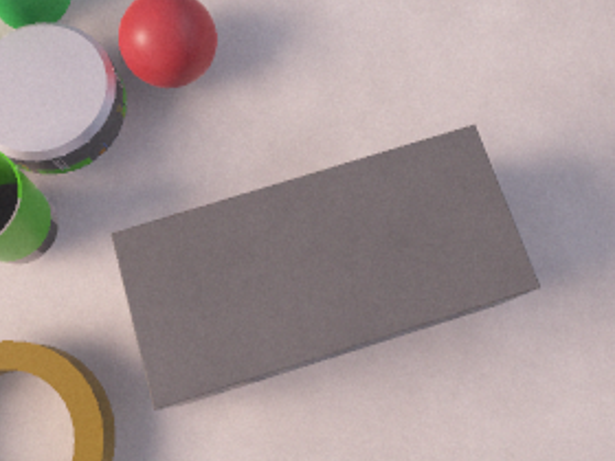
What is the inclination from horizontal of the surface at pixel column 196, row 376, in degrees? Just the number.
0
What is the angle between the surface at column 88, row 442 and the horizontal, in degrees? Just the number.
0
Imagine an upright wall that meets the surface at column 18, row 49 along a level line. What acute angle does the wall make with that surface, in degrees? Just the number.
90
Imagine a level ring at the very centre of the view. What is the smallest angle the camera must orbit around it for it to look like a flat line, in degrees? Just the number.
78
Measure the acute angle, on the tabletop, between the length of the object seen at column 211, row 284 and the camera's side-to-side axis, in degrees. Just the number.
17
